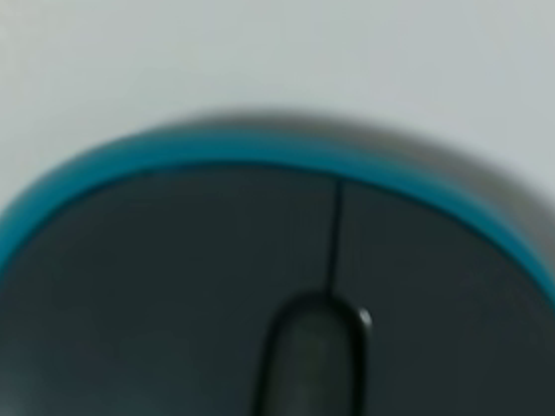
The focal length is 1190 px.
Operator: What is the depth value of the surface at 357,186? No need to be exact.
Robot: Roughly 10 centimetres
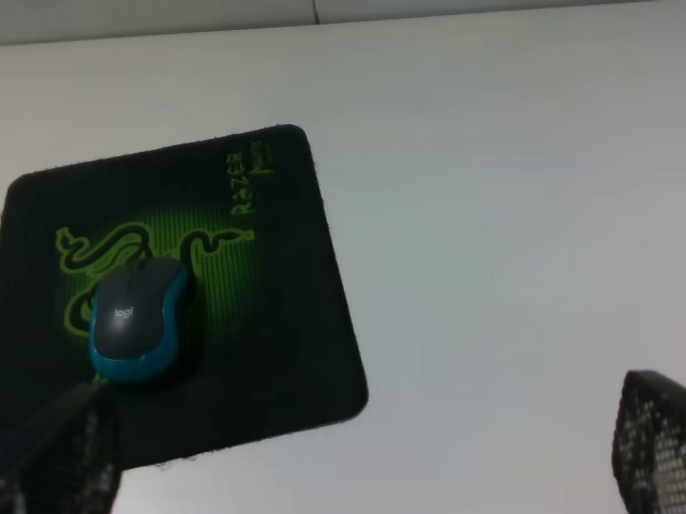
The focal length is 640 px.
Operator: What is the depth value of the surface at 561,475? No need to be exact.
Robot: Roughly 35 centimetres
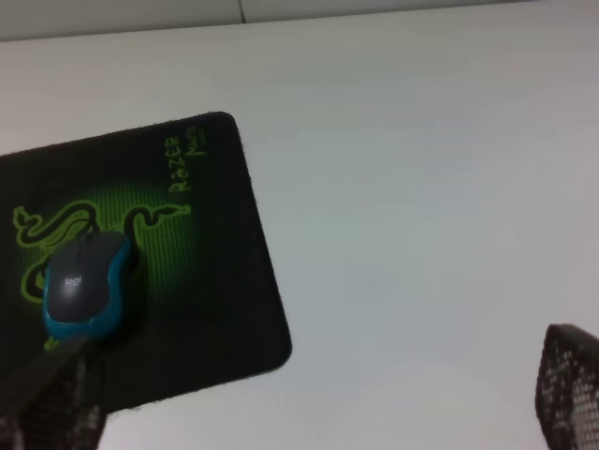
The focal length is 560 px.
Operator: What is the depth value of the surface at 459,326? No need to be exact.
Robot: Roughly 39 centimetres
